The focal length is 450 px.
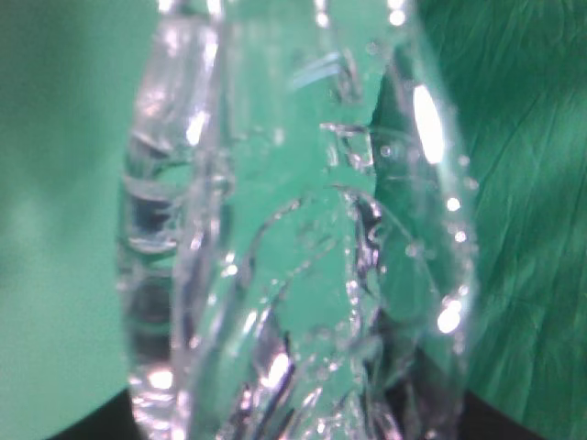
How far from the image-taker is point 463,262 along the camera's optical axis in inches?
14.91

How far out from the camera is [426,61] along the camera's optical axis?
0.44 m

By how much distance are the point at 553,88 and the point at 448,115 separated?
0.09 metres

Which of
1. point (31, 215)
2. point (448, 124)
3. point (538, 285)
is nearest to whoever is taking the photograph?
point (31, 215)

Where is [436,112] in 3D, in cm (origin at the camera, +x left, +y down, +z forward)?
(-13.1, -8.5, 42.1)

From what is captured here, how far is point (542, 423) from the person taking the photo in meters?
0.33

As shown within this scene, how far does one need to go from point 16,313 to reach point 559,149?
391 millimetres

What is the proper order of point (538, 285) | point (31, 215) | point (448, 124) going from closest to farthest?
point (31, 215), point (538, 285), point (448, 124)

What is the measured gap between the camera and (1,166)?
0.17m

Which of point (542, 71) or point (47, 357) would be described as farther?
point (542, 71)

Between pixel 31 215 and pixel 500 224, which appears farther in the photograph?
pixel 500 224

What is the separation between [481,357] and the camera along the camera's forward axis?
358 mm

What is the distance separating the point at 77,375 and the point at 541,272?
0.33 meters

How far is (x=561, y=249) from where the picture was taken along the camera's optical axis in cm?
35.6

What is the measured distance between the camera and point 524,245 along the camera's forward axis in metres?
0.37

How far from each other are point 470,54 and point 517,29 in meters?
0.04

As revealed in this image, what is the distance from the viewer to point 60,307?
0.18m

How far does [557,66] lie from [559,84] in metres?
0.02

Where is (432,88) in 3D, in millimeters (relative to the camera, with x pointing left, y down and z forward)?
(-131, -110, 430)

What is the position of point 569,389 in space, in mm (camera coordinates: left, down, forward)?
(-199, 135, 329)

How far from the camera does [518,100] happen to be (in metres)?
0.40

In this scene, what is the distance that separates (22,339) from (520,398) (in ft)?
1.09

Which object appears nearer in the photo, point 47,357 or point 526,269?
point 47,357
